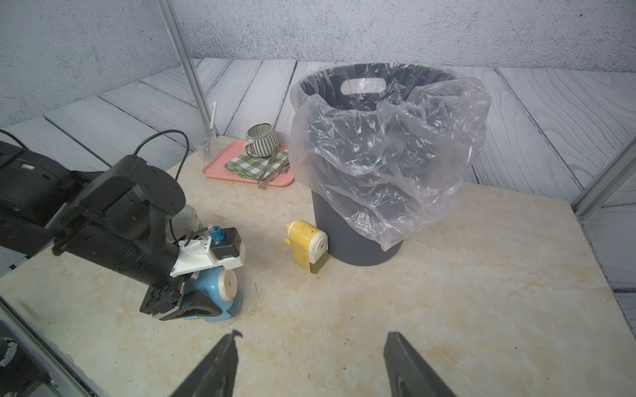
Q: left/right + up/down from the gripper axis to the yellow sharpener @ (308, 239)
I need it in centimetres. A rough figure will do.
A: You'd move 1 centimetre left and 12 centimetres down.
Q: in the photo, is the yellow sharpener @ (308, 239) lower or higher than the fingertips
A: In the photo, the yellow sharpener @ (308, 239) appears higher than the fingertips.
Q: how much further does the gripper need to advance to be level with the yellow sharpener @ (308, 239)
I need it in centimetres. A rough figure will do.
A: Looks like 26 centimetres.
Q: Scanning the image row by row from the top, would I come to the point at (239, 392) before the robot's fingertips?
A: No.
